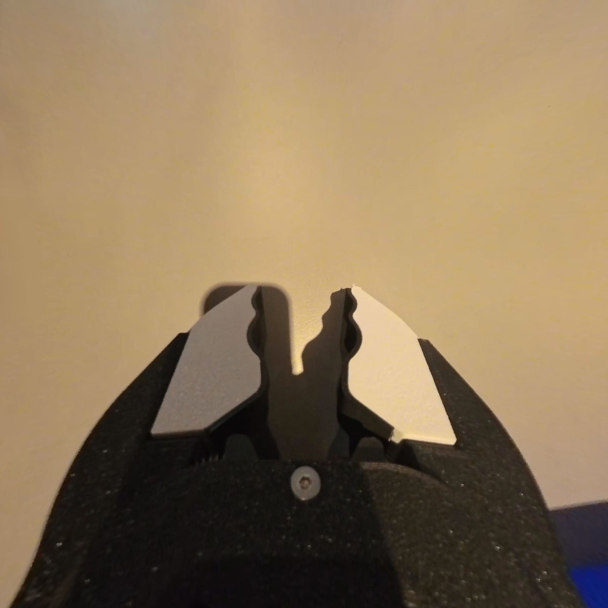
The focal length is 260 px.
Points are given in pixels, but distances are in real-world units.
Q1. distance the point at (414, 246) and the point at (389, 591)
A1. 157 millimeters

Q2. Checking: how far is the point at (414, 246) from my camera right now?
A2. 160 millimeters

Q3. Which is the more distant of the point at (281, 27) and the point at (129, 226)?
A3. The point at (281, 27)

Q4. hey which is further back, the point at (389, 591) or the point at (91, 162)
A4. The point at (91, 162)

